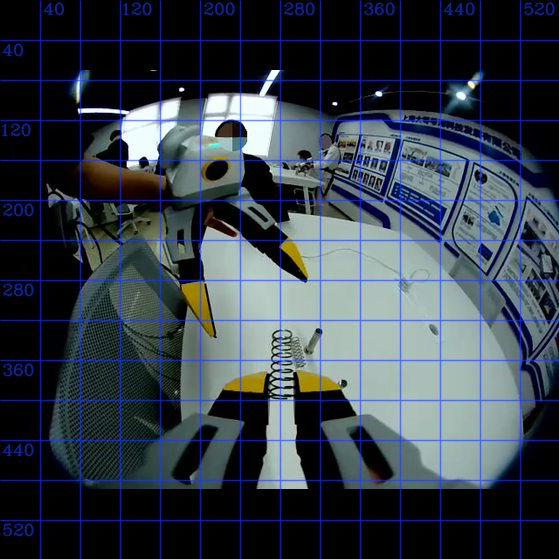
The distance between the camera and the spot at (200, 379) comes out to 22.6 cm.
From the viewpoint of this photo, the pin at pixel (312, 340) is 27.2 cm away.
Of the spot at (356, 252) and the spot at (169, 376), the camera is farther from the spot at (356, 252).
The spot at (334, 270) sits 49.7 cm from the camera.
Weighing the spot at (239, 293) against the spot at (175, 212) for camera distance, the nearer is the spot at (175, 212).
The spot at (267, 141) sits 336.5 cm from the camera.
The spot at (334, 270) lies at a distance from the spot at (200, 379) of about 41.9 cm.
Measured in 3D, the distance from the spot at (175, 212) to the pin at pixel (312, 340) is 24.9 cm.
